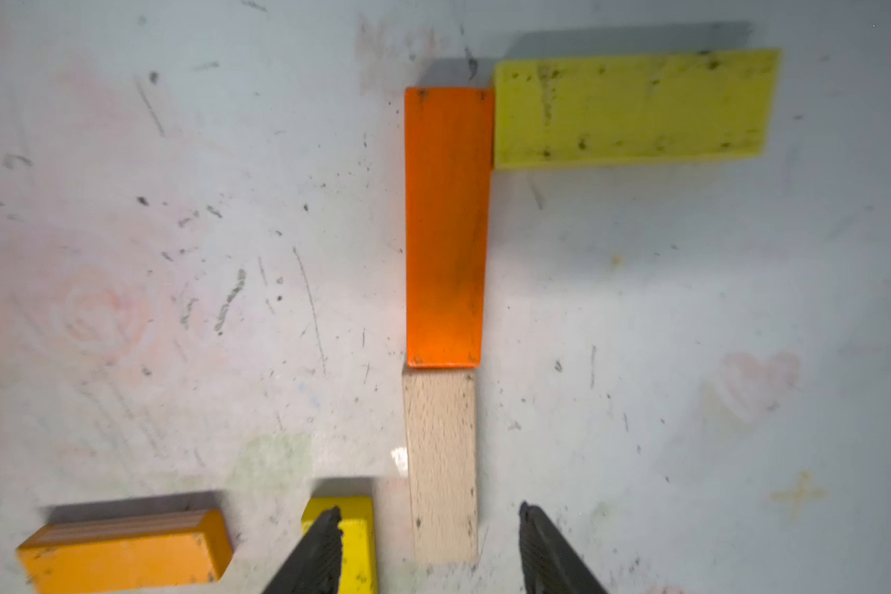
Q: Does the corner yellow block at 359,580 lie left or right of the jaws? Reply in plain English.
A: Left for the corner yellow block at 359,580.
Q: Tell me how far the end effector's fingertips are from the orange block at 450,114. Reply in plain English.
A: The fingertips are 115 mm from the orange block at 450,114.
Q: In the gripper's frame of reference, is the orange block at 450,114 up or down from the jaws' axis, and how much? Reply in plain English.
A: For the arm to point straight at the orange block at 450,114, its up/down shift in the end effector's frame is 93 mm up.
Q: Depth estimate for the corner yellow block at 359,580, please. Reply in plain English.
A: Depth: 162 mm.
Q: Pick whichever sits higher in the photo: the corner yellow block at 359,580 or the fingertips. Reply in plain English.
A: The fingertips are higher in the photo.
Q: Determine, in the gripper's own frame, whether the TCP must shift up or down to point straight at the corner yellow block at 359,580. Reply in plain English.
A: In the gripper's own frame, pointing straight at the corner yellow block at 359,580 requires the gripper to move down.
